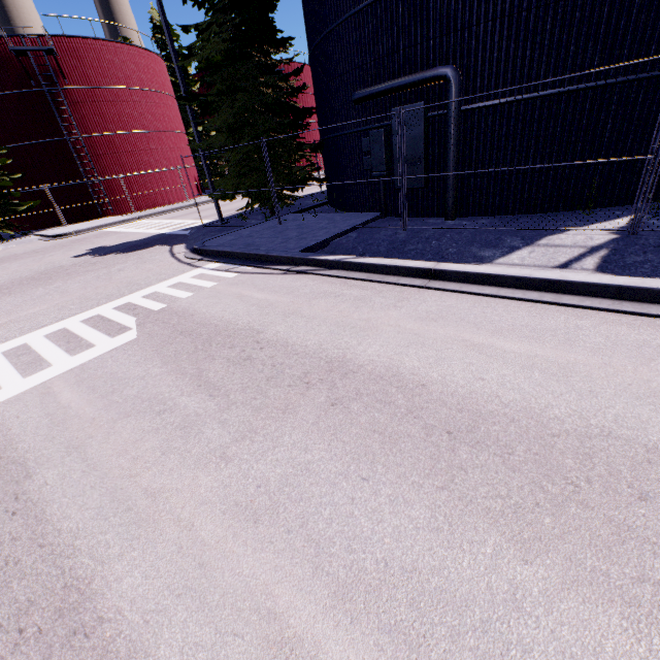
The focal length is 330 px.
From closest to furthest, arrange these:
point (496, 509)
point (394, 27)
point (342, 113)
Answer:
point (496, 509), point (394, 27), point (342, 113)

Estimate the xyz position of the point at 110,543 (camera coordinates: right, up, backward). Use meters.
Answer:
(-1.81, -1.77, -2.73)

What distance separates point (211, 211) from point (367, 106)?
14.9 meters

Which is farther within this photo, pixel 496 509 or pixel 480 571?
pixel 496 509

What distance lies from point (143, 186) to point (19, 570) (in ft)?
110

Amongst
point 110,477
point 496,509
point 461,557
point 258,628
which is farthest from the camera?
point 110,477

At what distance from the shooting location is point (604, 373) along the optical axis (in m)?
3.66

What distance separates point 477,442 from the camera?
10.2 ft

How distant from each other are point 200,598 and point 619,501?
123 inches

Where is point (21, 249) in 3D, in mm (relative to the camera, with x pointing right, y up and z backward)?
(-18295, 4795, -19547)

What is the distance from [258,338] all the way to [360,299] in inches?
82.5

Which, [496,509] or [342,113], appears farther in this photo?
[342,113]

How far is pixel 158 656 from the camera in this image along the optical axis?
2.04 meters

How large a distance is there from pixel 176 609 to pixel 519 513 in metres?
2.54

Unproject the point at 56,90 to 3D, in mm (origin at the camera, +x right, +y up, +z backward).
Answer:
(-20159, 17653, -24297)

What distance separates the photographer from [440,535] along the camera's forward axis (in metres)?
2.43

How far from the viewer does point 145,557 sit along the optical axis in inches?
102

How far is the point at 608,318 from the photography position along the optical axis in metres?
4.61

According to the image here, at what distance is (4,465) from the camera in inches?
146

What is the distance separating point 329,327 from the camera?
5523 mm

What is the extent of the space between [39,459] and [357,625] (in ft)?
12.6

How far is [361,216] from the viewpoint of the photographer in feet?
40.5
